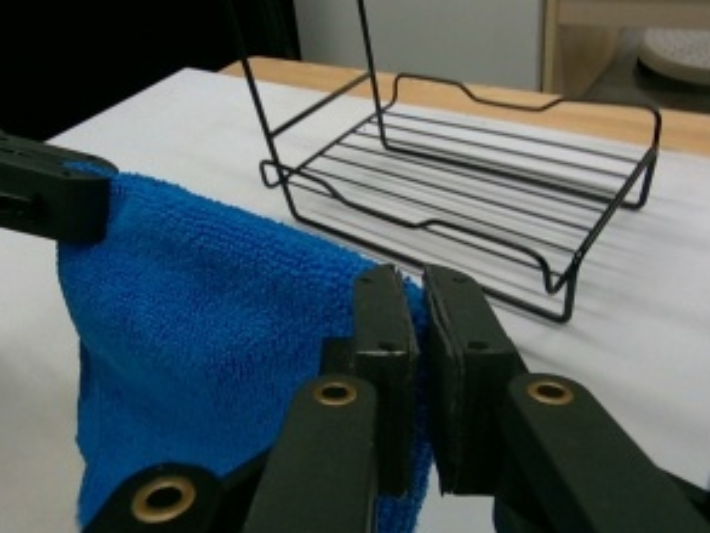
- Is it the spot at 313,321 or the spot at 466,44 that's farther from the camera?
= spot at 466,44
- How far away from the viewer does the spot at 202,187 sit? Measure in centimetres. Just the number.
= 43.3
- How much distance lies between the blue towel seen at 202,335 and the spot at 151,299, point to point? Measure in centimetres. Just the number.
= 2.2
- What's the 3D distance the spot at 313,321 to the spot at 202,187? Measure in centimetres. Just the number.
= 33.3
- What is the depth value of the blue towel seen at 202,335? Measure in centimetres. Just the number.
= 15.7
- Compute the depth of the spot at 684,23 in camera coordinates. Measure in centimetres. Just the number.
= 120.0
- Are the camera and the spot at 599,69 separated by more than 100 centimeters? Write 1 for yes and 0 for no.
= 1
